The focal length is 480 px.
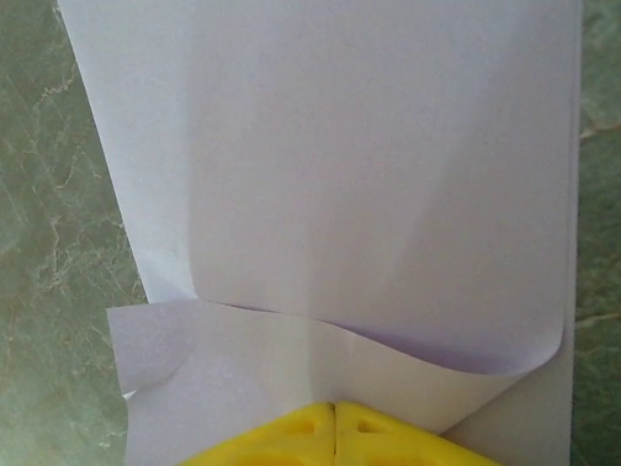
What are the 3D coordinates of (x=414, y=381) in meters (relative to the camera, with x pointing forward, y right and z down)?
(0.077, 0.017, 0.024)

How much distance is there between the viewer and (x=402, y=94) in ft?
0.210

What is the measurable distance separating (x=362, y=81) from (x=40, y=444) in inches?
10.33

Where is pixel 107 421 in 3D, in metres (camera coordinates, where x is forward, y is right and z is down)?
(0.174, -0.072, 0.067)

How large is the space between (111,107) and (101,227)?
0.035 meters

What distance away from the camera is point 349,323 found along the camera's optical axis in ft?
0.272

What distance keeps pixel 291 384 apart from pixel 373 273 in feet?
0.115

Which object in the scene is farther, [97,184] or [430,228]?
[97,184]

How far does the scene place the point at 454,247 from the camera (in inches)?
2.59

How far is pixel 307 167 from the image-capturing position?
0.078 metres

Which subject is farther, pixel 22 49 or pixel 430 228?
pixel 22 49

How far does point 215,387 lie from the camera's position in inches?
4.48

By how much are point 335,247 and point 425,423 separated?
33 mm

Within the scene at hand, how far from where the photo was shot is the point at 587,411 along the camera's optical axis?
60mm

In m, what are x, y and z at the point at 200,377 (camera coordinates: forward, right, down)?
(0.116, -0.026, 0.035)

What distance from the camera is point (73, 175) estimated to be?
0.429ft

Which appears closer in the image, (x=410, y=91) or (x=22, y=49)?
(x=410, y=91)

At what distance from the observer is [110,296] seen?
0.457 feet

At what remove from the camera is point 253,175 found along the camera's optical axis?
8.7cm

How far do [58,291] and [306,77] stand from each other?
13.0cm

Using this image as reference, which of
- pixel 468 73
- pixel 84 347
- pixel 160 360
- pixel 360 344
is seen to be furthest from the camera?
pixel 84 347

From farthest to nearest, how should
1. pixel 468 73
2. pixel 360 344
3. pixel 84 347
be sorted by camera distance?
pixel 84 347, pixel 360 344, pixel 468 73

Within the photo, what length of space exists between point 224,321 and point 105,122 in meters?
0.053
